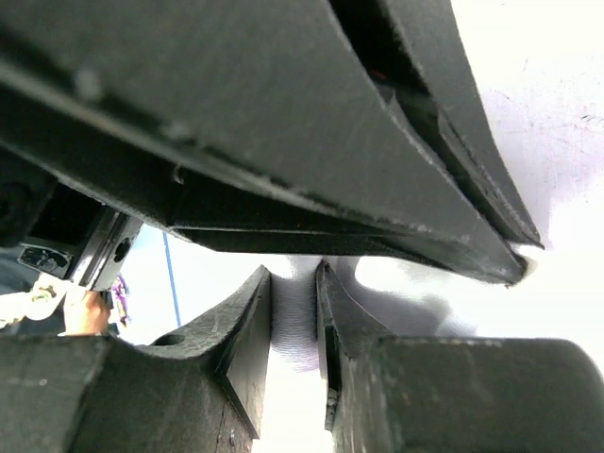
Operator: At what distance from the camera does the surface at x=252, y=389 appear? In mm, please. Number only.
Robot: 85
Operator: i need the depth for the surface at x=151, y=320
In mm, please. Number only.
Robot: 469
Operator: delta depth the surface at x=589, y=38 vs the surface at x=229, y=124? In mm, please. Number only.
Robot: 50
Operator: dist the surface at x=73, y=388 to the surface at x=589, y=38? In mm, please. Number only.
Robot: 106
Operator: I need to know which is nearer the camera, the surface at x=513, y=85 or the surface at x=73, y=388.
Robot: surface at x=73, y=388
Operator: What's the 3D distance the surface at x=151, y=320 to the surface at x=252, y=389? In mm, please. Number only.
Robot: 436
